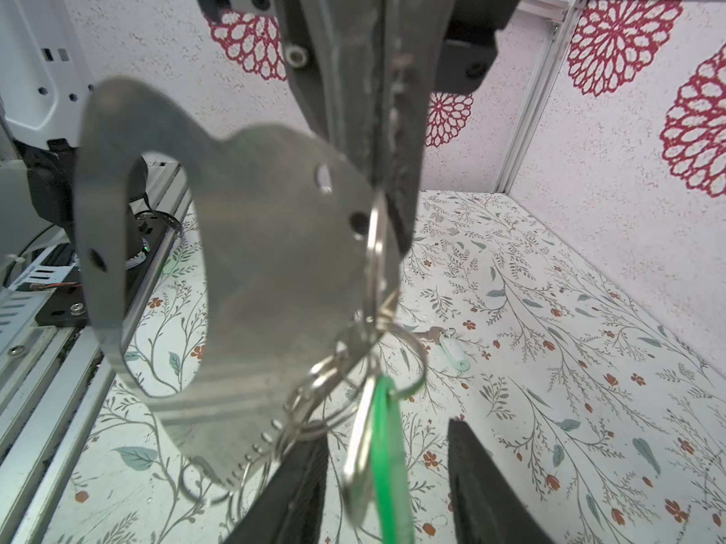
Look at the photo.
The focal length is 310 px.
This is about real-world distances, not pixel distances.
Work out how far the spot at (672, 175) is from the spot at (41, 452). Write numbers in words.
Answer:
eight hundred fourteen millimetres
Depth reading at the spot at (664, 345)? Write numbers in words.
Answer:
four hundred three millimetres
How long would a straight line from the spot at (664, 345) to the spot at (26, 473) be? Write numbers in words.
Answer:
six hundred eighty-nine millimetres
Need depth of the spot at (26, 473) from the camera. Write numbers in words.
Answer:
two hundred forty millimetres
By how much does the camera's distance to the spot at (672, 175) exceed its distance to the spot at (640, 469)? Write numbers in words.
Answer:
one hundred seventy-five millimetres
I wonder if the spot at (41, 452) is further away from the camera than the spot at (196, 31). Write 1 for yes and 0 for no.
Answer:
0
At what distance from the camera does the spot at (320, 444) appear? Write numbers in words.
Answer:
eighty-eight millimetres
